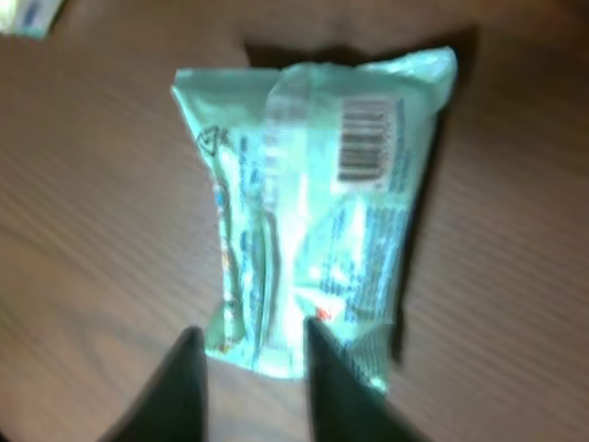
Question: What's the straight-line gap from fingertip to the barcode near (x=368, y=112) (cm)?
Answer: 7.2

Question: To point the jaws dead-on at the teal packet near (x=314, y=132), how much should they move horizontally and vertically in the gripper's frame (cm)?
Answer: 2.0 to the right / 3.8 up

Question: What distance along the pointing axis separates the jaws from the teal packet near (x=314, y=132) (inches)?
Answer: 1.7

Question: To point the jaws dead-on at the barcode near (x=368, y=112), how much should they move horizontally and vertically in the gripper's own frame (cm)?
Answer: 3.5 to the right / 4.3 up

